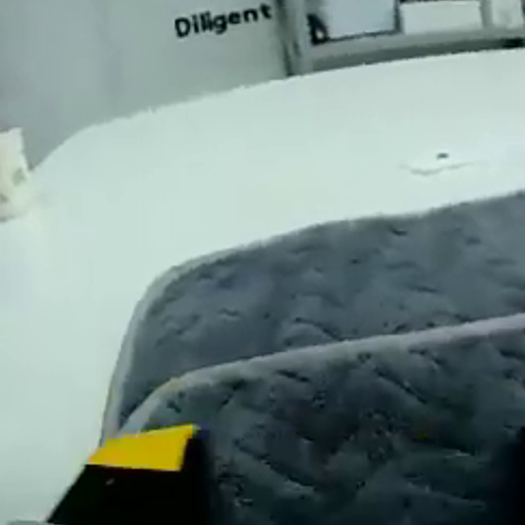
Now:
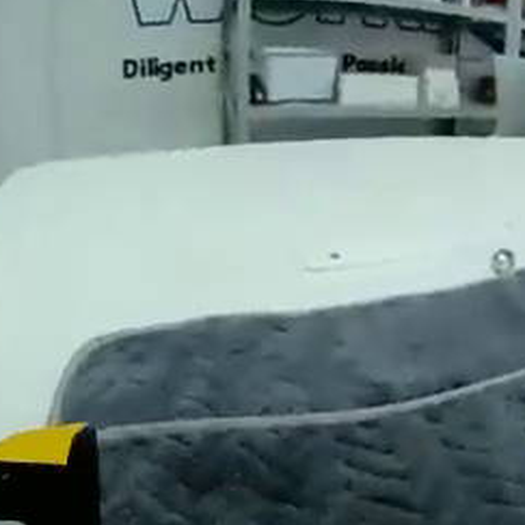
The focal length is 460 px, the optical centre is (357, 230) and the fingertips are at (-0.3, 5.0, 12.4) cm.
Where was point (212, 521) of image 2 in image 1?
[353, 488]
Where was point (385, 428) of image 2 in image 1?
out of view
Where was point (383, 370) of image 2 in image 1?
out of view
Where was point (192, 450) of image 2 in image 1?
[312, 389]
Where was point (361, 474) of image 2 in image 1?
out of view
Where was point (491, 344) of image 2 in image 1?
out of view
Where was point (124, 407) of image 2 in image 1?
[214, 345]
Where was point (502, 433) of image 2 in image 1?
out of view
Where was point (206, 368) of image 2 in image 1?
[317, 283]
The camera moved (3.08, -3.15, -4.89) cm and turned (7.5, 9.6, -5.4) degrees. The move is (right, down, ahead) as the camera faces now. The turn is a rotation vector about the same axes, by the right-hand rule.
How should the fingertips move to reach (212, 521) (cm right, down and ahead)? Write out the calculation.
Match in image 1: (353, 488)
Lens distortion: too large to triangulate
Depth ≈ 14.9 cm
Right of the camera ≈ -5.7 cm
Down from the camera ≈ 11.5 cm
Offset = (right, down, depth) - fingertips = (-5.7, 11.5, 14.9) - (-0.3, 5.0, 12.4) = (-5.4, 6.5, 2.5) cm
Would closing now pinch that exact spot? no
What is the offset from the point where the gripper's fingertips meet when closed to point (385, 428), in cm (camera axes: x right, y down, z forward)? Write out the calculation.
Match in image 1: out of view, so can't triangulate
Depth ≈ 21.4 cm
Right of the camera ≈ 1.4 cm
Down from the camera ≈ 9.9 cm
Offset = (right, down, depth) - fingertips = (1.4, 9.9, 21.4) - (-0.3, 5.0, 12.4) = (1.7, 4.9, 9.0) cm
Would closing now pinch that exact spot? no
